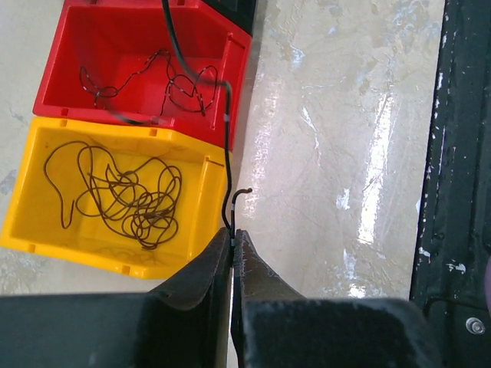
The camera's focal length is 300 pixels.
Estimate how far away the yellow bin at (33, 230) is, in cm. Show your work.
Real size ≈ 18.2 cm
Edge pixels: (19, 172), (219, 218)
Size in pixels = √((219 − 19)² + (218 − 172)²) = 205 px
Depth = focal length × real size / size in pixels = 300 × 18.2 / 205 = 26.6 cm
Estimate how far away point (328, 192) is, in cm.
29.4
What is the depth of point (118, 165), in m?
0.331
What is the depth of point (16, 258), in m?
0.338
